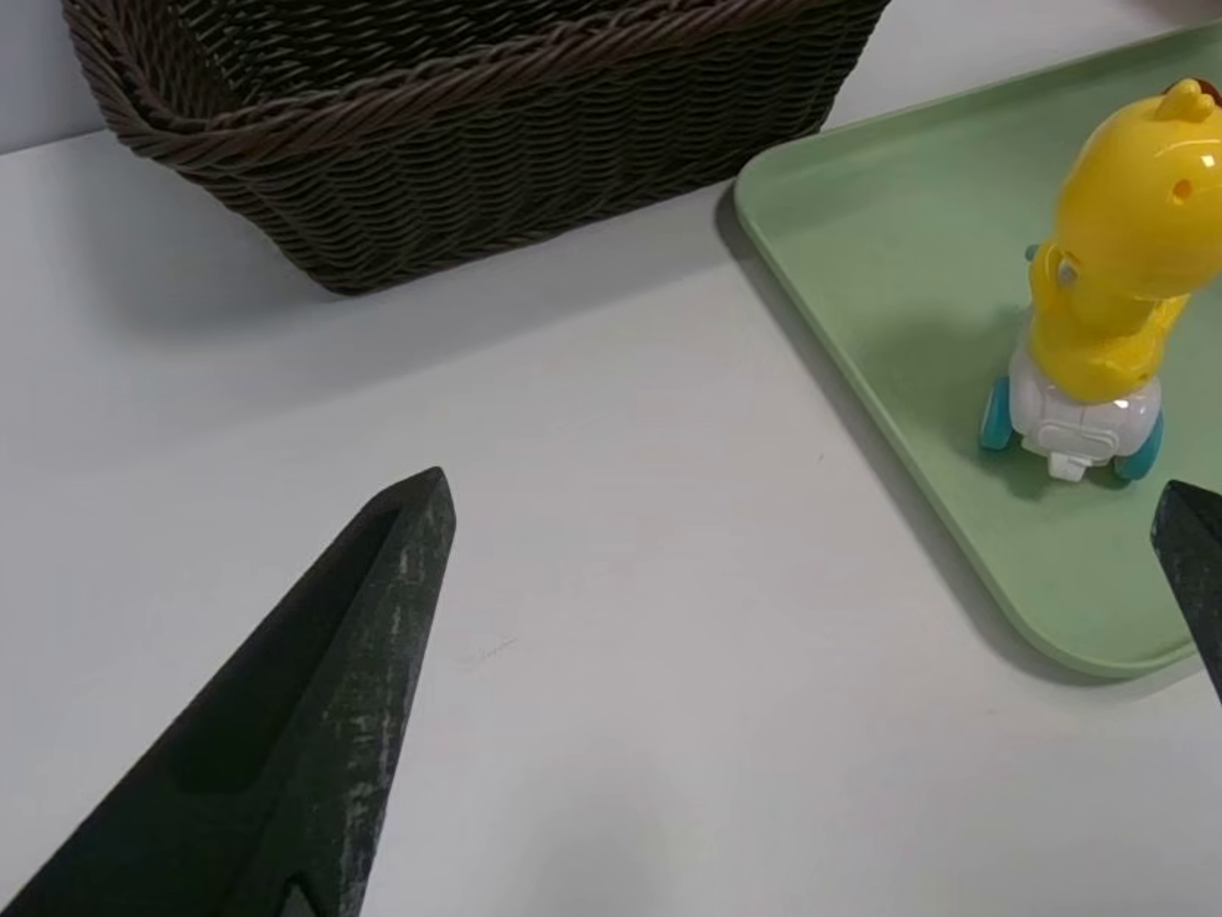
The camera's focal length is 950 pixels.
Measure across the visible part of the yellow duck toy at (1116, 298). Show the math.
Physical size ~ 11.6 cm
Opposite edges: (1050, 465), (1202, 82)
Size in the image = sqrt((1202 - 1050)**2 + (465 - 82)**2) = 412 px
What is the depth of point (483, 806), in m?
0.268
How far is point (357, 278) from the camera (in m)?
0.368
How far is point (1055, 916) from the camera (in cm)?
25.0
